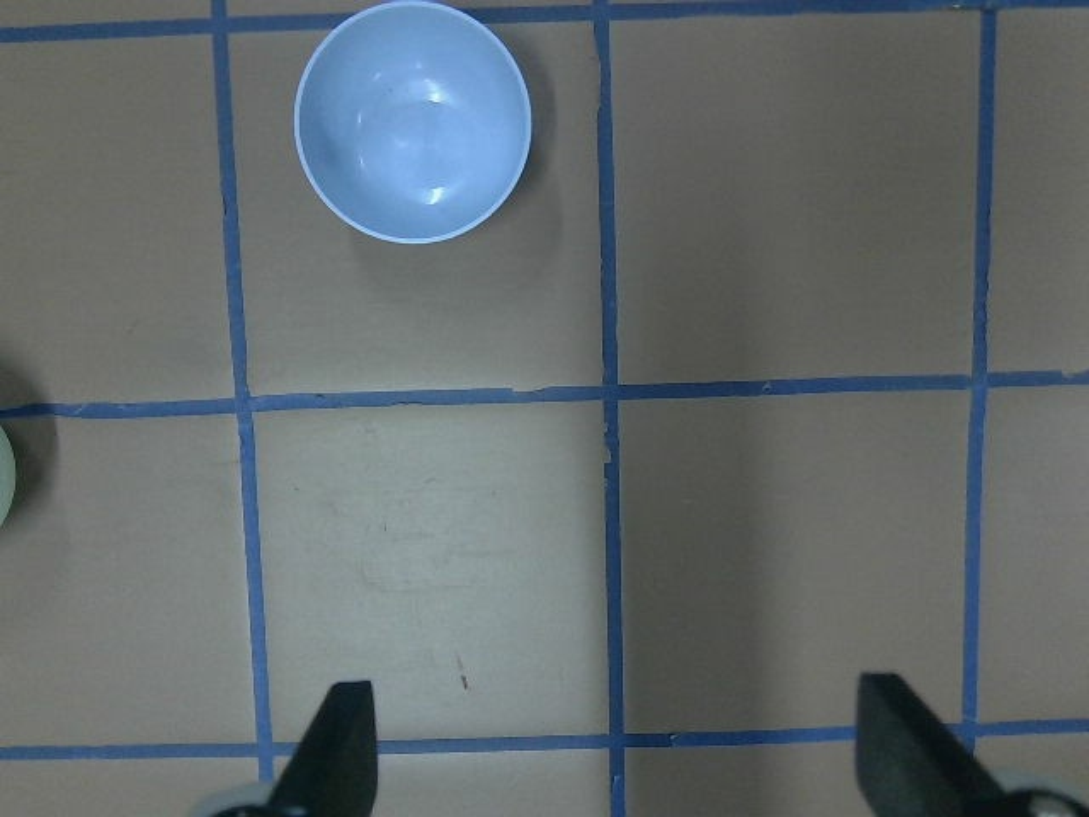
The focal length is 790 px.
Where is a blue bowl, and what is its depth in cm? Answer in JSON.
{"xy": [414, 101], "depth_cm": 49.3}
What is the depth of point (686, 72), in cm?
50.2
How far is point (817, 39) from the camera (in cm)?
49.9
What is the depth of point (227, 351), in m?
0.521
